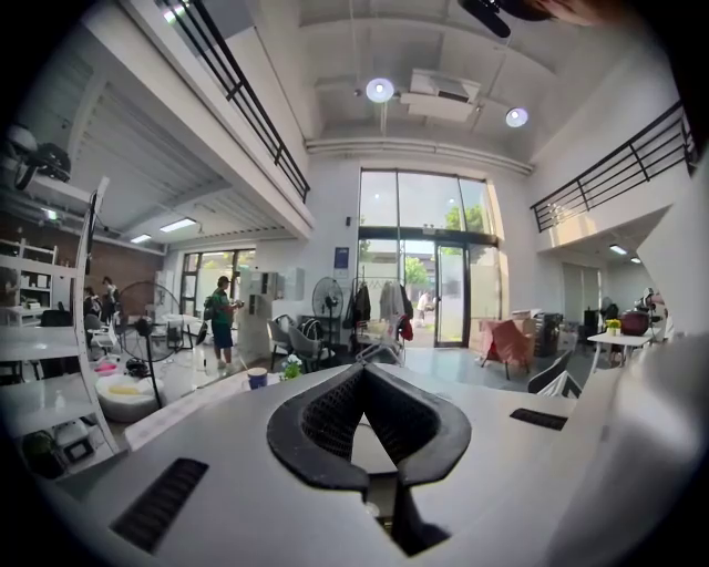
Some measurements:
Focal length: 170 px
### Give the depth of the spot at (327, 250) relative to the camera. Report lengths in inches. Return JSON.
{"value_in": 137.1}

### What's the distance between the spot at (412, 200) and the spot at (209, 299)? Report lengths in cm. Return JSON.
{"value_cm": 464.4}

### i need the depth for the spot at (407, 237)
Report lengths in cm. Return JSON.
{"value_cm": 366.2}

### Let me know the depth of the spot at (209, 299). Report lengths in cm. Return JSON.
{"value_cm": 219.8}

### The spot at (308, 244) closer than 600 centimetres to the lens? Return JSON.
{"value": true}

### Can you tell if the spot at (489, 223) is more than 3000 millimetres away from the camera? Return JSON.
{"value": true}

